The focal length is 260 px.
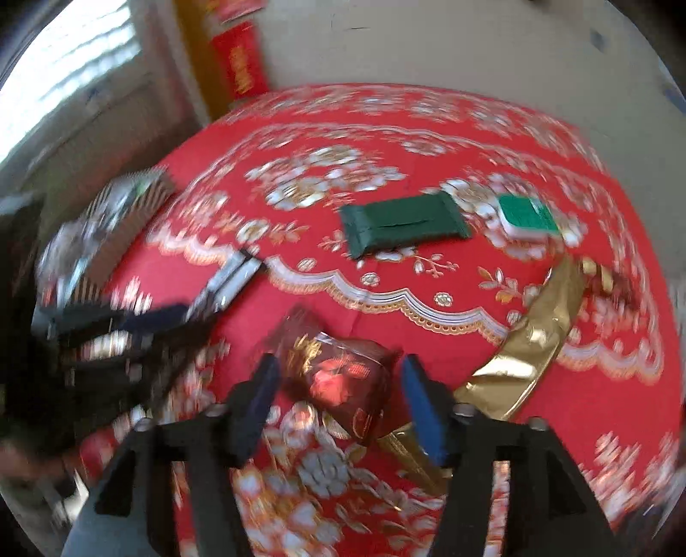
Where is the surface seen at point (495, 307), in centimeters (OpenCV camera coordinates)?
(9.9, 1.2, 14.7)

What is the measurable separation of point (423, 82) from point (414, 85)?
23 millimetres

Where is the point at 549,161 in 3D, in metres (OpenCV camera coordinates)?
(0.282, -0.173, 0.240)

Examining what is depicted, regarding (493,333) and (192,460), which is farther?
(493,333)

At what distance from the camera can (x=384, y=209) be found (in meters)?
0.195

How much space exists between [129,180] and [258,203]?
0.293 metres

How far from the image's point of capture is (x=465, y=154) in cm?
25.2

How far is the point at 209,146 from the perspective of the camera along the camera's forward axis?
1.240ft

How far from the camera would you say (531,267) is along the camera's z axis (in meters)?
0.159

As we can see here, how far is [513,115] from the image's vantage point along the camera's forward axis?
33.5cm

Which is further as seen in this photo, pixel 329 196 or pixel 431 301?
pixel 329 196

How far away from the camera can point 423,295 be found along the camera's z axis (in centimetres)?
16.0

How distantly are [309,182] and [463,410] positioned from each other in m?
0.237

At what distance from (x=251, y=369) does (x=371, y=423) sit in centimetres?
7.7

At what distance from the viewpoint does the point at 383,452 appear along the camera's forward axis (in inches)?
4.43

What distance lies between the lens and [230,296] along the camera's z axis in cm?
16.8

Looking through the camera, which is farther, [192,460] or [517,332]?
[517,332]

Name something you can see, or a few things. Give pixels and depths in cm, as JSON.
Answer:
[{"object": "green lid", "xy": [528, 217], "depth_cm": 16.5}, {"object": "long gold packet", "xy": [532, 339], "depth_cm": 11.0}, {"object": "green packet", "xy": [403, 223], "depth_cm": 18.2}]
